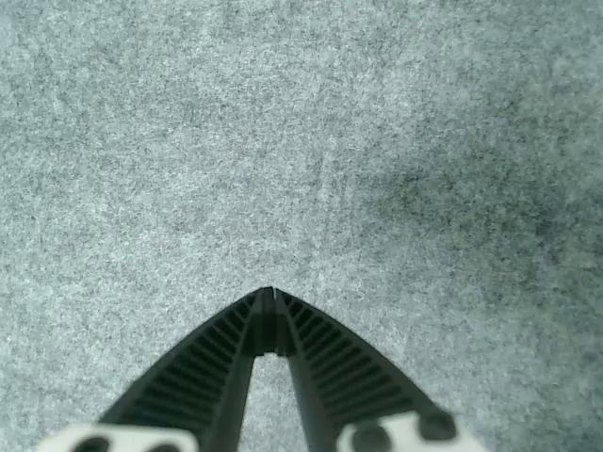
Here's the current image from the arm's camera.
which one is more distant pixel x=26, y=39 or pixel x=575, y=339
Pixel x=26, y=39

From this vantage point, how far off is pixel x=507, y=329?
7.4 in

At what distance from the camera does pixel x=280, y=209 appear?
7.9 in

What's the camera's distance to pixel x=581, y=429?
7.3 in

